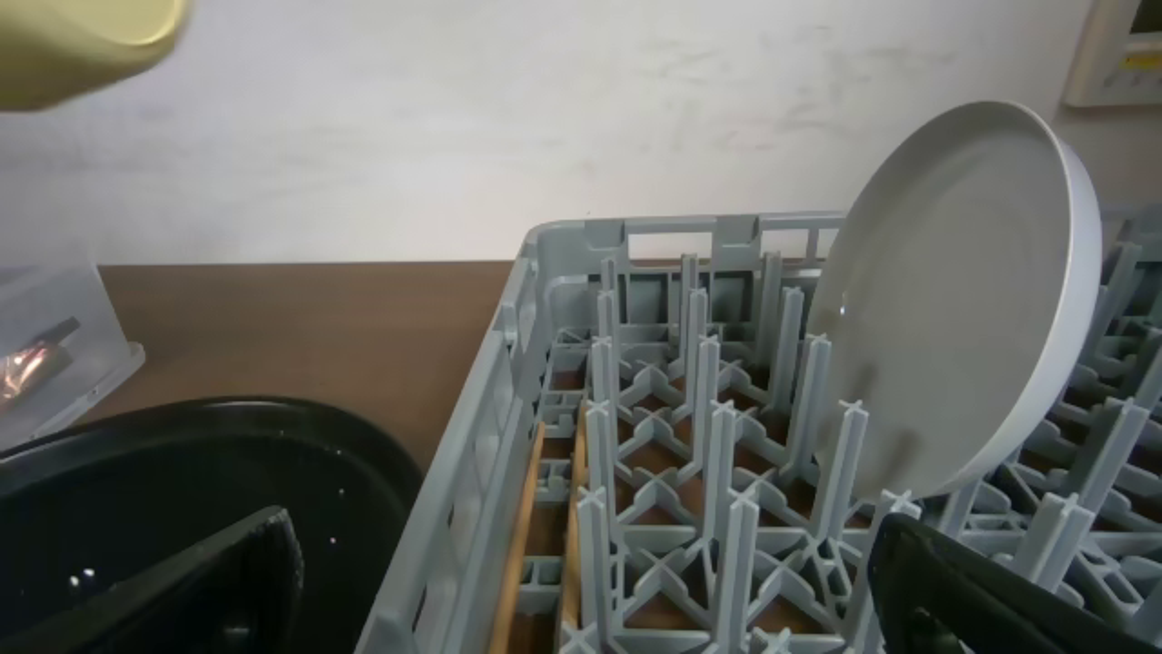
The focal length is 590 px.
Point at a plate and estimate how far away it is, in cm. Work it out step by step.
Pixel: (961, 311)
Endpoints: (881, 489), (1029, 110)
Apparent size = sqrt((1029 - 881)**2 + (489 - 110)**2) = 407 px
True size ~ 17.3 cm
Depth = focal length * true size / apparent size = 590 * 17.3 / 407 = 25.1 cm
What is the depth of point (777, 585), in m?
0.26
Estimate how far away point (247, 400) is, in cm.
40.6
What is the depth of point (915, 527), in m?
0.09
